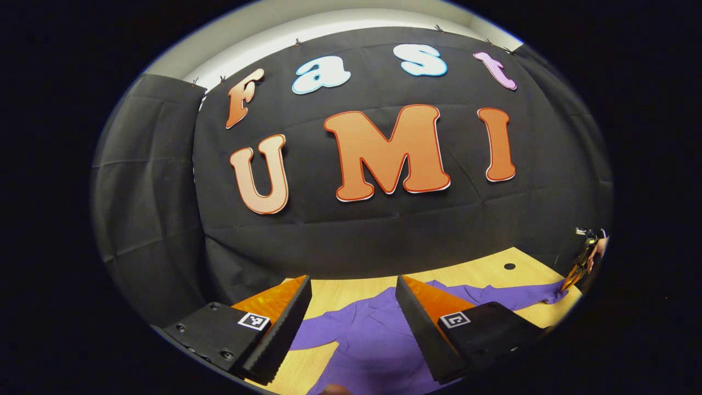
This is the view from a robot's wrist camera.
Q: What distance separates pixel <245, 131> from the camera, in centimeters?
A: 60.6 centimeters.
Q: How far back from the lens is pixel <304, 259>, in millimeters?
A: 714 millimeters.
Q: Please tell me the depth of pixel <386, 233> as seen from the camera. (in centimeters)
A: 61.2 centimeters.
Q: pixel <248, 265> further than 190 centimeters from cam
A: No.
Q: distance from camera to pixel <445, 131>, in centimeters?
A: 45.7 centimeters.
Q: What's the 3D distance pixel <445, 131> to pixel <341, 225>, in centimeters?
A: 51.4 centimeters.
